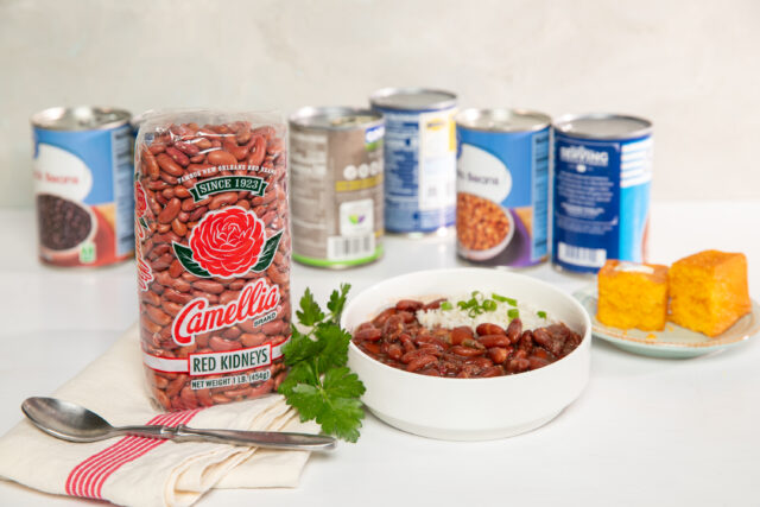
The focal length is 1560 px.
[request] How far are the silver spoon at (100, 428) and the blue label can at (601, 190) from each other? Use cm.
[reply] 42 centimeters.
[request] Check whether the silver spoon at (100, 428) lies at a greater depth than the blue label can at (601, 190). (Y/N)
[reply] N.
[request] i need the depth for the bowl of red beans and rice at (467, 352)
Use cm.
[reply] 94 centimeters.
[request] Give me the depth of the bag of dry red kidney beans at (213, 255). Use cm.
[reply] 90 centimeters.
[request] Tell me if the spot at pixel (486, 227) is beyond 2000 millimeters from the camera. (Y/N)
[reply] N.
